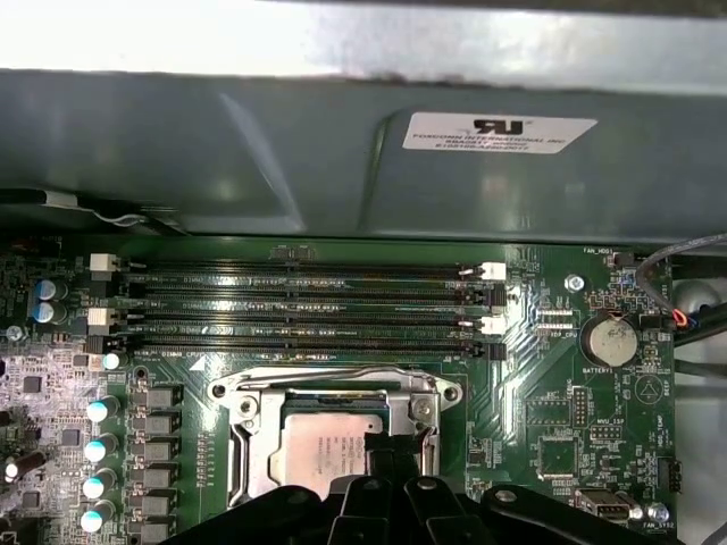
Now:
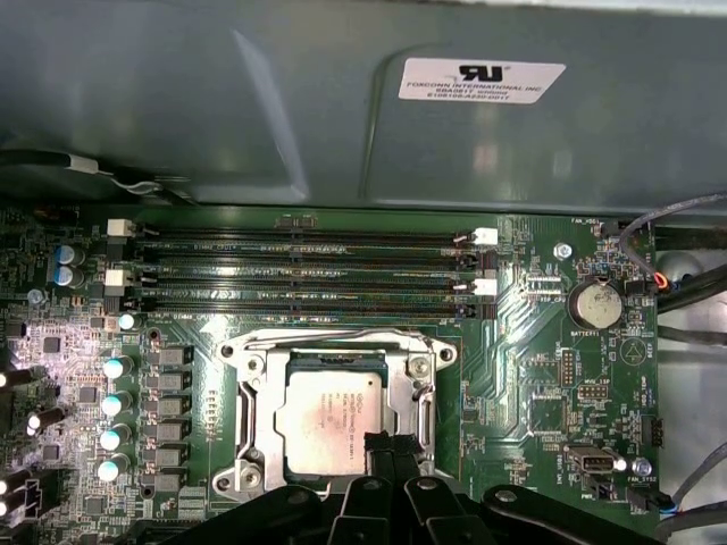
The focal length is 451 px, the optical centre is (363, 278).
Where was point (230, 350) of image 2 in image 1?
[221, 389]
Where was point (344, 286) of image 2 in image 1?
[343, 322]
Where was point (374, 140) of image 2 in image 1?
[374, 183]
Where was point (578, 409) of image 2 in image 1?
[591, 451]
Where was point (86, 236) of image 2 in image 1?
[69, 269]
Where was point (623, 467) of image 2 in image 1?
[639, 515]
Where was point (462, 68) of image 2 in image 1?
[478, 122]
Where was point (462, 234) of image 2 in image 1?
[468, 267]
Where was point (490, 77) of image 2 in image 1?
[508, 131]
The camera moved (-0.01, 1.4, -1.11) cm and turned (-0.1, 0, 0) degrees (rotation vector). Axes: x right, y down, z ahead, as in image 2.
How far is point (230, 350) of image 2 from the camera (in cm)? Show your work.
In image 1: (221, 389)
Lens distortion: small
With the camera's turn undone = (221, 389) rotated by (0.1, 0, 0) degrees = (221, 388)
Disparity in y = 388 - 350 = 38 px
Pixels from centre = 388 - 278 = 110 px
Depth = (focal length · move down - pixels from centre · move ahead) / disparity = (451 · 1.4 - 110 · (-1.11)) / 38 = (631.4 - (-122.1)) / 38 = 753.5 / 38 = 19.8 cm
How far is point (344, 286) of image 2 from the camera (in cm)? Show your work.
In image 1: (343, 322)
Lens distortion: small
With the camera's turn undone = (343, 322) rotated by (0.1, 0, 0) degrees = (343, 321)
Disparity in y = 321 - 286 = 35 px
Pixels from centre = 321 - 278 = 43 px
Depth = (focal length · move down - pixels from centre · move ahead) / disparity = (451 · 1.4 - 43 · (-1.11)) / 35 = (631.4 - (-47.73)) / 35 = 679.13 / 35 = 19.4 cm
